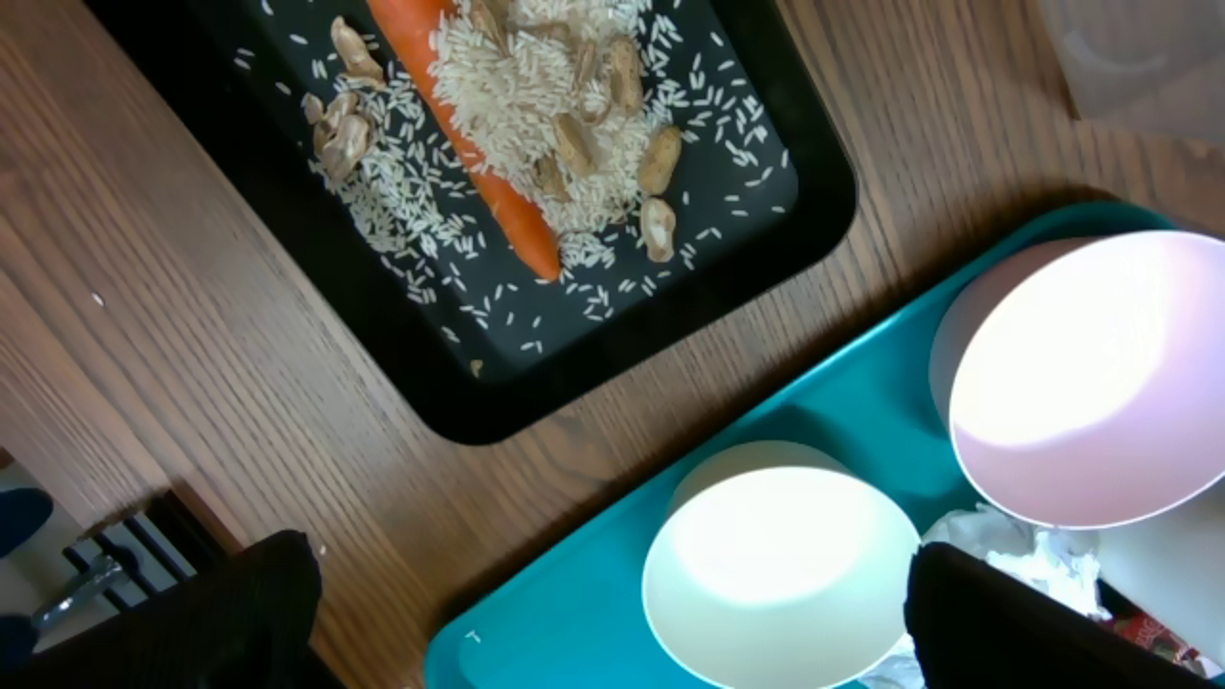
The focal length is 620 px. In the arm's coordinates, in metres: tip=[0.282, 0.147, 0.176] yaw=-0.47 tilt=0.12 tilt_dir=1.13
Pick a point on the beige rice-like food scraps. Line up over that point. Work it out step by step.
Beige rice-like food scraps: at (556, 77)
Where the gripper would land: (614, 284)
Gap right in the image ~ -0.022 m
Gap up in the image ~ 0.080 m
Image right, in the arm's axes = (cos(yaw), sin(yaw)) = (cos(-0.47), sin(-0.47)) = (0.892, -0.453)
Image up, in the arm's axes = (-sin(yaw), cos(yaw)) = (0.453, 0.892)
Move = gap right * image right + gap up * image up = -0.022 * (0.892, -0.453) + 0.080 * (0.453, 0.892) = (0.017, 0.081) m
Target = tip + move = (0.282, 0.147) + (0.017, 0.081) = (0.299, 0.228) m
Length of the move = sqrt(0.017**2 + 0.081**2) = 0.083 m
Lined up to begin with (within 0.02 m)? 0.083 >= 0.02, so no
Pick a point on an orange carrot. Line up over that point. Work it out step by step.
Orange carrot: at (471, 155)
Where the gripper would land: (614, 284)
Gap right in the image ~ -0.053 m
Gap up in the image ~ 0.053 m
Image right, in the arm's axes = (cos(yaw), sin(yaw)) = (cos(-0.47), sin(-0.47)) = (0.892, -0.453)
Image up, in the arm's axes = (-sin(yaw), cos(yaw)) = (0.453, 0.892)
Move = gap right * image right + gap up * image up = -0.053 * (0.892, -0.453) + 0.053 * (0.453, 0.892) = (-0.023, 0.071) m
Target = tip + move = (0.282, 0.147) + (-0.023, 0.071) = (0.259, 0.218) m
Length of the move = sqrt((-0.023)**2 + 0.071**2) = 0.075 m
Lined up to begin with (within 0.02 m)? 0.075 >= 0.02, so no
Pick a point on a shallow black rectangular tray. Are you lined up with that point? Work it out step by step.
Shallow black rectangular tray: at (768, 228)
Where the gripper would land: (614, 284)
Gap right in the image ~ 0.063 m
Gap up in the image ~ 0.025 m
Image right, in the arm's axes = (cos(yaw), sin(yaw)) = (cos(-0.47), sin(-0.47)) = (0.892, -0.453)
Image up, in the arm's axes = (-sin(yaw), cos(yaw)) = (0.453, 0.892)
Move = gap right * image right + gap up * image up = 0.063 * (0.892, -0.453) + 0.025 * (0.453, 0.892) = (0.068, -0.006) m
Target = tip + move = (0.282, 0.147) + (0.068, -0.006) = (0.350, 0.141) m
Length of the move = sqrt(0.068**2 + (-0.006)**2) = 0.068 m
Lined up (within 0.02 m)? 0.068 >= 0.02, so no
